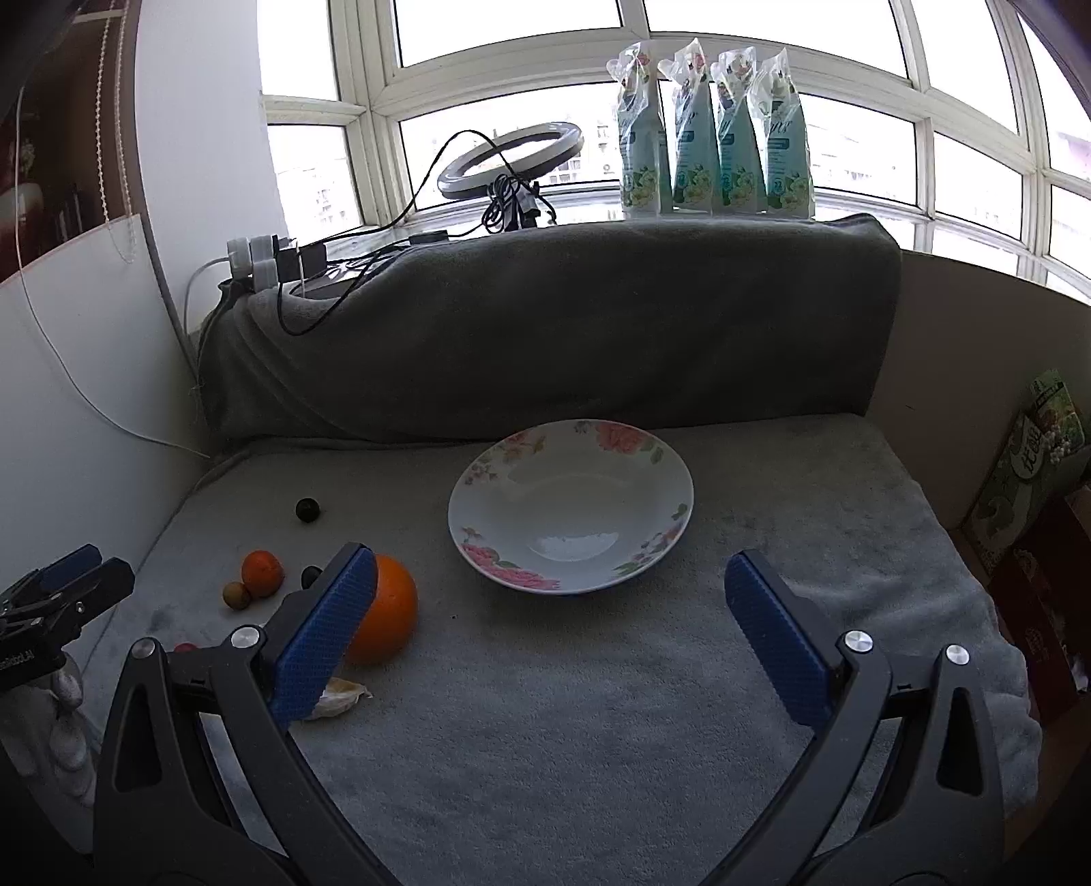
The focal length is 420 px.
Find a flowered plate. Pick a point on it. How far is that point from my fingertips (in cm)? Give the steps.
Where the fingertips would meet: pixel (551, 546), depth ≈ 12.9 cm
Flowered plate: pixel (573, 506), depth ≈ 32.8 cm
Forward = object depth - fingertip depth = 32.8 - 12.9 = 19.9 cm
Right of the fingertips ≈ 1.9 cm
Down from the fingertips ≈ 2.3 cm
Total distance = √(forward² + right² + down²) = √(19.9² + 1.9² + 2.3²) = 20.1 cm
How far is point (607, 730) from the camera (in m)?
0.18
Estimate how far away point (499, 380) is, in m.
0.38
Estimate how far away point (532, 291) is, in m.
0.33
